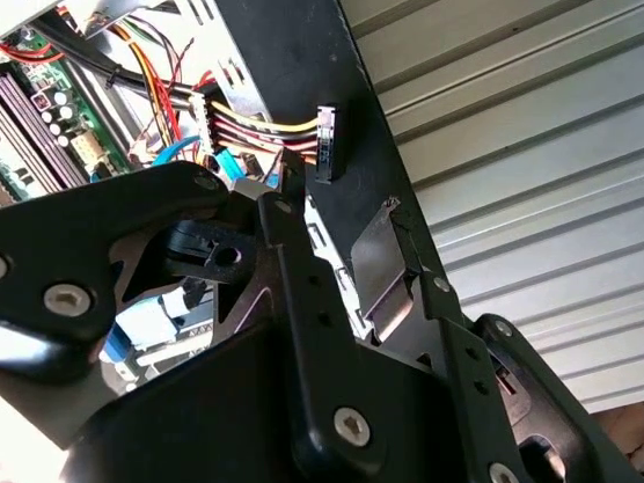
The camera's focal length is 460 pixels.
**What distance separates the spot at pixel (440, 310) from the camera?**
That's 0.111 m.

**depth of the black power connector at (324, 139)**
Maybe 0.148 m.

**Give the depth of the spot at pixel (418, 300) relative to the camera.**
Maybe 0.113 m.

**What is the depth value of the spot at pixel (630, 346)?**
It's 0.422 m away.

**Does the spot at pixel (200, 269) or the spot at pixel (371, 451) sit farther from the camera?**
The spot at pixel (200, 269), it's more distant.

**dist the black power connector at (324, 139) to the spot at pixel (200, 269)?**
Roughly 0.065 m.

